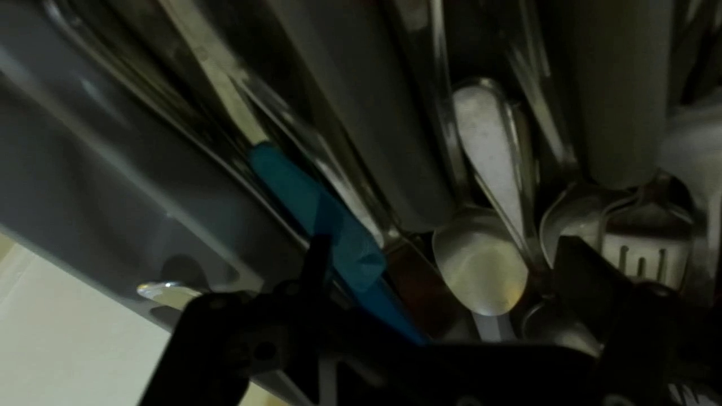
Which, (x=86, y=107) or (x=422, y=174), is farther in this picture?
(x=422, y=174)

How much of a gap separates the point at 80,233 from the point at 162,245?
0.102 ft

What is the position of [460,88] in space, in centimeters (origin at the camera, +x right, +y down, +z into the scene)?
(3.0, -3.6, 12.8)

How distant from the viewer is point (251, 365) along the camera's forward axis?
0.372ft

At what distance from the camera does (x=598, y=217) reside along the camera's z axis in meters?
0.153

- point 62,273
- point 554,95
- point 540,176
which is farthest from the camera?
point 62,273

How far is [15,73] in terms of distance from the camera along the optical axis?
0.092 m

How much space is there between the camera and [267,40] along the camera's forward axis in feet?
0.331

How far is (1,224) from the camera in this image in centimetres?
13.7

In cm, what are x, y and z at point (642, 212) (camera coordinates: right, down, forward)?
(9.4, 0.3, 14.1)

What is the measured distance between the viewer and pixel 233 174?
0.139 meters

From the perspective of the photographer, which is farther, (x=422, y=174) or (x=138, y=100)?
(x=422, y=174)

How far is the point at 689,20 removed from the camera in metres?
0.095

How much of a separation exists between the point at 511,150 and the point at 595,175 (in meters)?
0.027

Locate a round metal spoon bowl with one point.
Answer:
(483, 268)

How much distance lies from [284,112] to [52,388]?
1.473m

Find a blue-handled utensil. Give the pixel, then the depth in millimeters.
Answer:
[316, 211], 145 millimeters

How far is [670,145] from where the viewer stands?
0.108 meters

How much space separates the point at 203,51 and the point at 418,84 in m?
0.062
